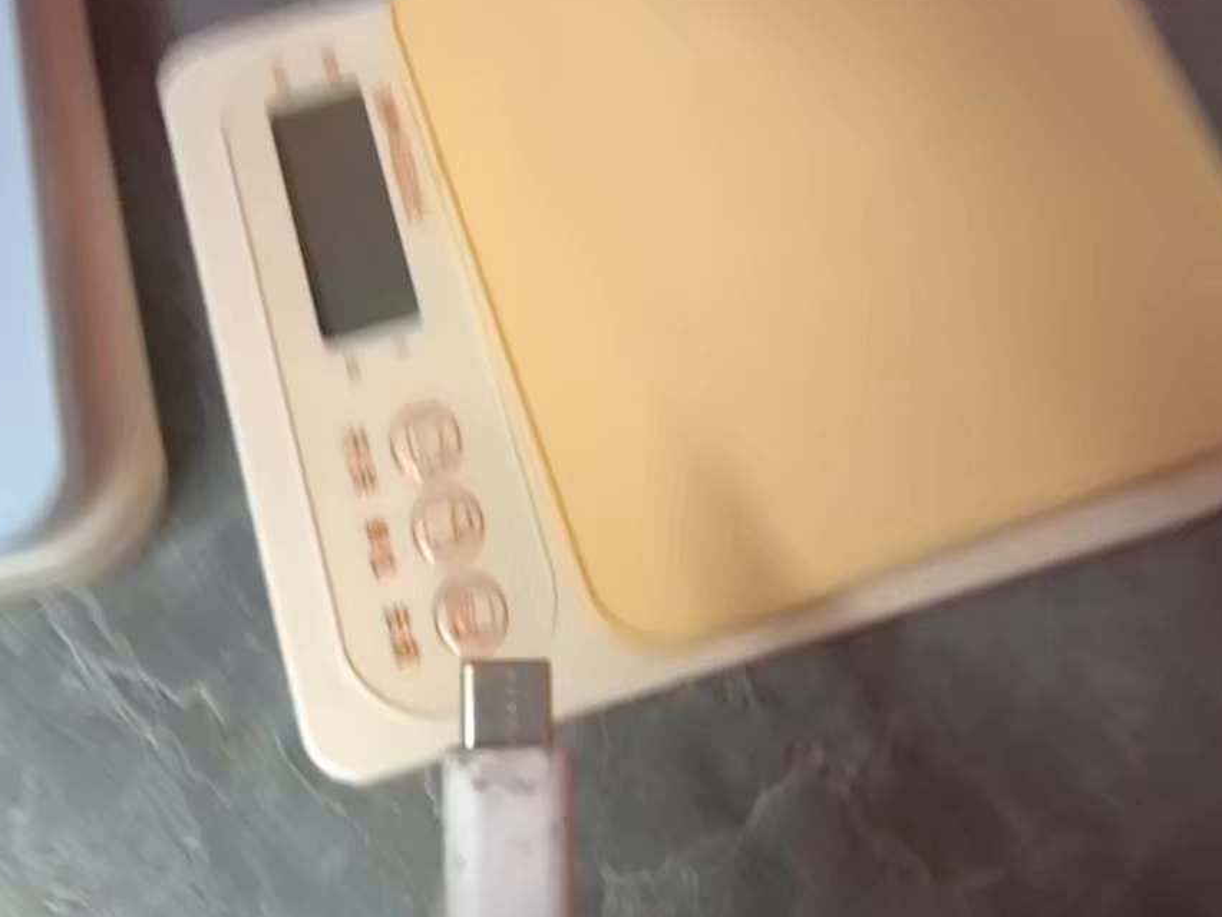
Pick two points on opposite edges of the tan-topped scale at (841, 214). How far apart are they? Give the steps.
True span ≈ 17.7 cm
Opposite edges: (234, 411), (1196, 103)
Apparent span = √((1196 − 234)² + (411 − 103)²) = 1010 px
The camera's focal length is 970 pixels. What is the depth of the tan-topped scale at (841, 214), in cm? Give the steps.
Depth = focal length × true span ÷ apparent span = 970 × 17.7 ÷ 1010 = 17.0 cm
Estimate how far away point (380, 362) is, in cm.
17.7
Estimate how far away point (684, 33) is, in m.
0.174
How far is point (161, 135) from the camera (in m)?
0.210
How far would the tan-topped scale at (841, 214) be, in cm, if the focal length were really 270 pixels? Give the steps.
Depth = focal length × true span ÷ apparent span = 270 × 17.7 ÷ 1010 = 4.7 cm
